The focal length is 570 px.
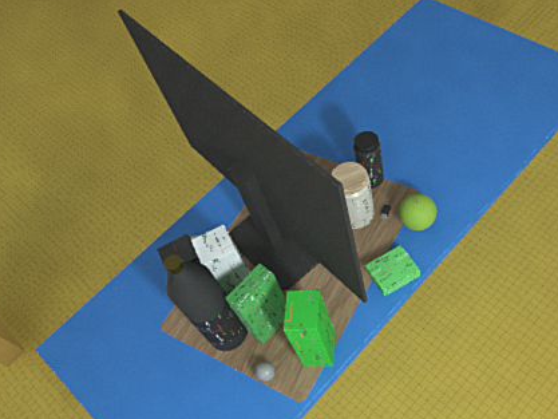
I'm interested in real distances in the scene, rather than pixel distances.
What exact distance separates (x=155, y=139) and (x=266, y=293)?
6.042 ft

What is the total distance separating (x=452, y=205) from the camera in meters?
1.28

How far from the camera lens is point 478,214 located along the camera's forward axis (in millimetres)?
1251

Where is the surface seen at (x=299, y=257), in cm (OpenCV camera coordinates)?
(4.6, 11.0, 127.9)

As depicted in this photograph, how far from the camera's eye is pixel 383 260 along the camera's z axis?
1205mm

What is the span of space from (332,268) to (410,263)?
20.2 centimetres

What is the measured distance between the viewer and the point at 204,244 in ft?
3.71

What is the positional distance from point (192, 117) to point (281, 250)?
34.8cm

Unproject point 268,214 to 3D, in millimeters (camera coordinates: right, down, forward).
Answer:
(-21, 13, 1186)

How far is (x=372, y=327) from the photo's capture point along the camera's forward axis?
115.4cm

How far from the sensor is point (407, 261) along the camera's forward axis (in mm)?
1190

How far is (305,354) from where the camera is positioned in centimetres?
107.6

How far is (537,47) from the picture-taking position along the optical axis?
58.80 inches

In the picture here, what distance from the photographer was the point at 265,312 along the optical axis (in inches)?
44.30

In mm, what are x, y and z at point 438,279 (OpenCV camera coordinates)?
(588, 257, 2044)

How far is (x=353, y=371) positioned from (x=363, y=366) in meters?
0.04
